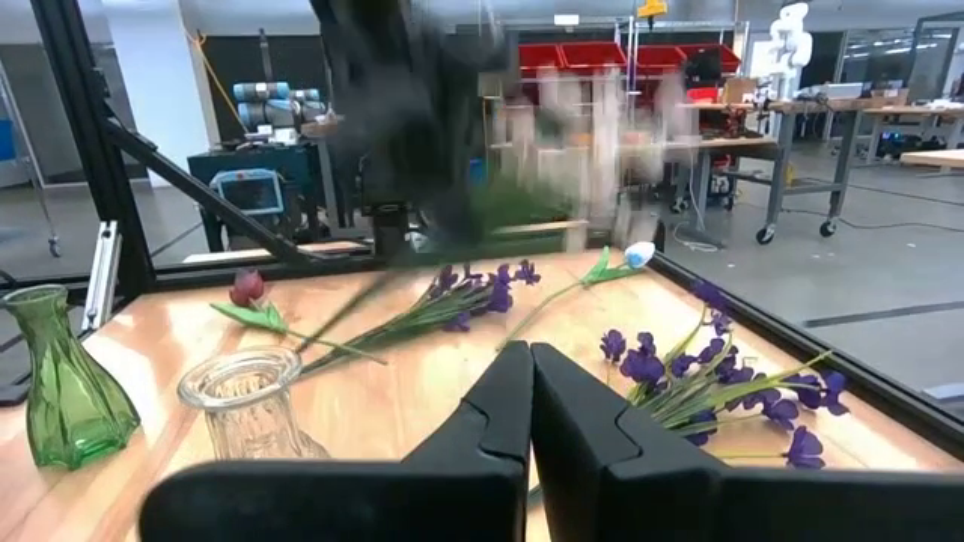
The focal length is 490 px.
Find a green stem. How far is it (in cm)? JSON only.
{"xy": [577, 283], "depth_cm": 64.3}
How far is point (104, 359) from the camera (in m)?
0.505
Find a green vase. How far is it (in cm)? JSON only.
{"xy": [82, 414], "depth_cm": 35.0}
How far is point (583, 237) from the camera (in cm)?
79.2
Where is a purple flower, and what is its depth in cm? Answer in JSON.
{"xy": [805, 450], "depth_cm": 31.1}
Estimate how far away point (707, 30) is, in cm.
416.0
